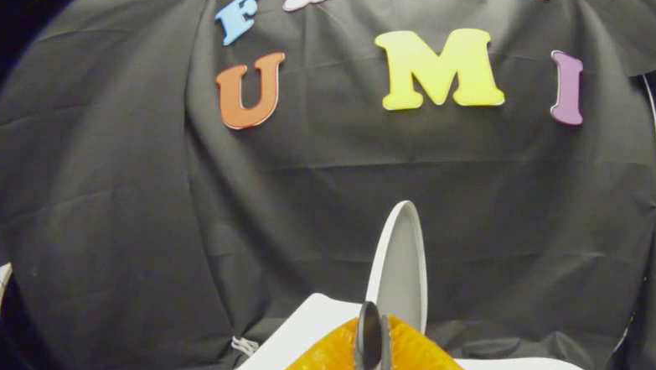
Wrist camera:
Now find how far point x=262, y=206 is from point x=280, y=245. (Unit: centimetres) 20.0cm.
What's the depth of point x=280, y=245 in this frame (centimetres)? 111.1cm.
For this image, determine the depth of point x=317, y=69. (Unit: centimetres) 93.9cm.
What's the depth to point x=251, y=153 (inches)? 43.5in.
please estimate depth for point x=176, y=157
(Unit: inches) 40.7in.
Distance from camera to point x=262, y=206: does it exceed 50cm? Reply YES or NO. YES.
